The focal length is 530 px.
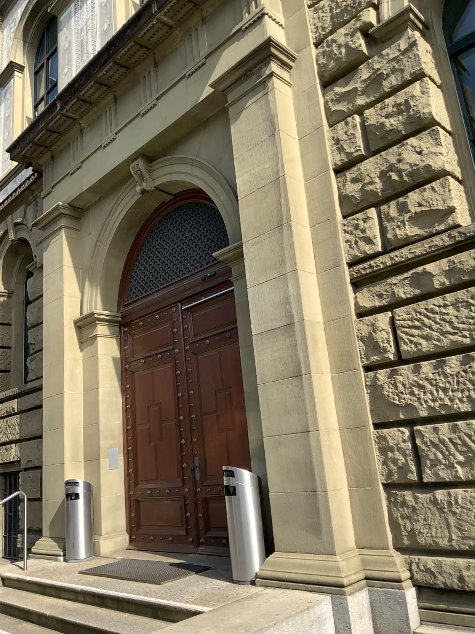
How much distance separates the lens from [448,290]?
14.3ft

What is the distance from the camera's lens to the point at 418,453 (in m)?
4.32

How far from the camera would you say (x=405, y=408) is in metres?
4.43

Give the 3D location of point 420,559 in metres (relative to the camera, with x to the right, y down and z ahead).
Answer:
(1.45, 1.97, 4.17)

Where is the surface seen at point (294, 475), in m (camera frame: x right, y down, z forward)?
(0.53, 1.51, 4.82)

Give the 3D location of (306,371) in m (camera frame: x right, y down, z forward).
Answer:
(0.65, 0.57, 4.89)

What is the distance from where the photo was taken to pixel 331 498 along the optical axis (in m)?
4.47

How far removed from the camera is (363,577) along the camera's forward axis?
434 cm

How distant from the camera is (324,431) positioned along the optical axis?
4.66 metres

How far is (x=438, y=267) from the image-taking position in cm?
446

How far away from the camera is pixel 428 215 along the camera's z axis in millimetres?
4613

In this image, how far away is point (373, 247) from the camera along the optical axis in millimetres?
4969

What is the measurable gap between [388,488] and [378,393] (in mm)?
792

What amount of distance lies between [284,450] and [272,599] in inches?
49.9
